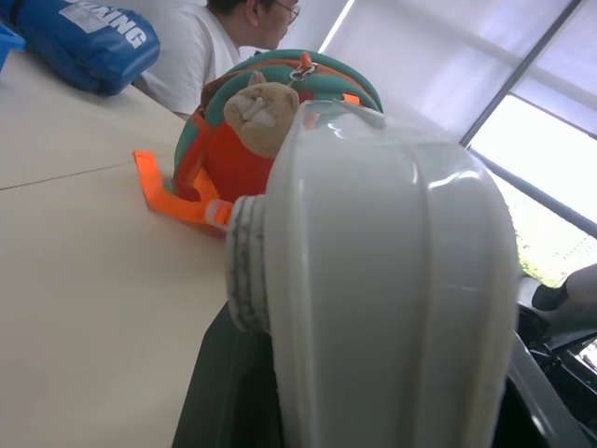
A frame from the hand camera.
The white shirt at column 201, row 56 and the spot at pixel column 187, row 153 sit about 570 millimeters from each other.
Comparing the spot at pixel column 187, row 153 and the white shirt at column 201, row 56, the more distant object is the white shirt at column 201, row 56.
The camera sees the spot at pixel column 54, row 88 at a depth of 444 millimeters.
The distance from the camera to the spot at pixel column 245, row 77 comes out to 346 millimeters.
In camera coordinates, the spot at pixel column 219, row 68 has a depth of 879 millimeters.
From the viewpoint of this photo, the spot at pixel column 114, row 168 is 371 millimeters away.
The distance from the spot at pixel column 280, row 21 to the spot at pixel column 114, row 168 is 726 millimeters.
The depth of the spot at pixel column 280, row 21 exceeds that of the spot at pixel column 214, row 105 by 547 millimeters.
